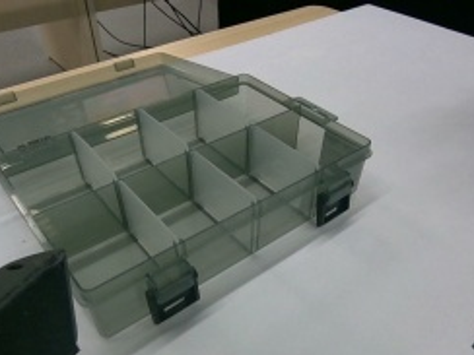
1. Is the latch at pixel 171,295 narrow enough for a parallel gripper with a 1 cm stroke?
Nope.
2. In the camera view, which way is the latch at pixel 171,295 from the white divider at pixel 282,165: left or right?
Left.
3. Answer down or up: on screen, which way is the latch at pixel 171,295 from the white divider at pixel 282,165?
Down.
